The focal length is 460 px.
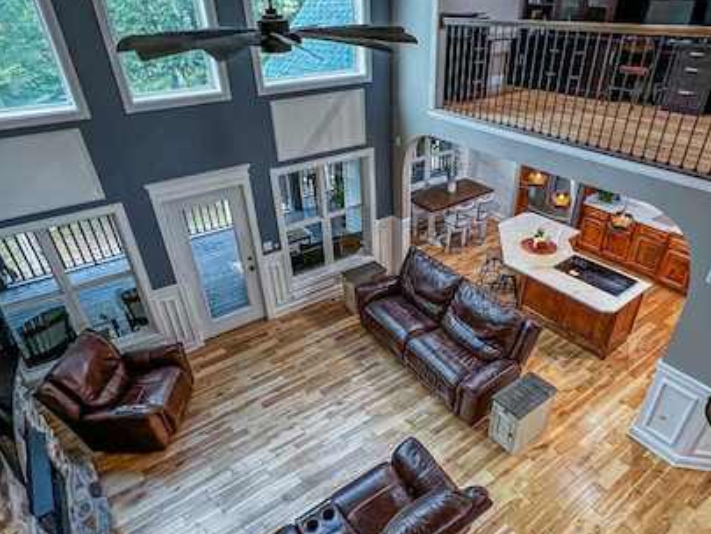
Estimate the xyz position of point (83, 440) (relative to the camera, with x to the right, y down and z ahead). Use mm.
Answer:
(-2575, 1661, 4572)

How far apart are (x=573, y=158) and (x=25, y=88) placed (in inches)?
192

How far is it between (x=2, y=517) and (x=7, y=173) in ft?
9.75

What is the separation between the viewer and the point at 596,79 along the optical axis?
244 inches

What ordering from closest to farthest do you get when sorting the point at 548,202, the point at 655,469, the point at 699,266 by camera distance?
1. the point at 699,266
2. the point at 655,469
3. the point at 548,202

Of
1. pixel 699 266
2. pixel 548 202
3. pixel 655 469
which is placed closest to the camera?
pixel 699 266

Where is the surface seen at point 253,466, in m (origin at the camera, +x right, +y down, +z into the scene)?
(-0.94, 1.90, 4.41)

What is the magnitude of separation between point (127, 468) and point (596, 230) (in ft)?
24.1

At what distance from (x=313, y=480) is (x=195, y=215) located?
3.40 metres

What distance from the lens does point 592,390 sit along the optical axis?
16.5 ft

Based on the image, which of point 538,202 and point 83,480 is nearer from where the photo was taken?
point 83,480

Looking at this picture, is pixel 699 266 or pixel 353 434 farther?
pixel 353 434

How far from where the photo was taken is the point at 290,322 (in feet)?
20.8

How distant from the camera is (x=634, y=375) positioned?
5.20 metres

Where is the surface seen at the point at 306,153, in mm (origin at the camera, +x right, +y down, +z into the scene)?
(-574, -1390, 5744)

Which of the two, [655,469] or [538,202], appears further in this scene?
[538,202]

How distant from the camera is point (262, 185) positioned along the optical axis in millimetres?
5635

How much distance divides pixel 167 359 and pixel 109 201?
1717 millimetres

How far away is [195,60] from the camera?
16.0 ft

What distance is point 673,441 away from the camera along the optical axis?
4104 mm

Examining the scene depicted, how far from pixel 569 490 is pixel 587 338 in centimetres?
218

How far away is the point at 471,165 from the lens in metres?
8.92

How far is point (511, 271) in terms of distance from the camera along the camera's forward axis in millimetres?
6642
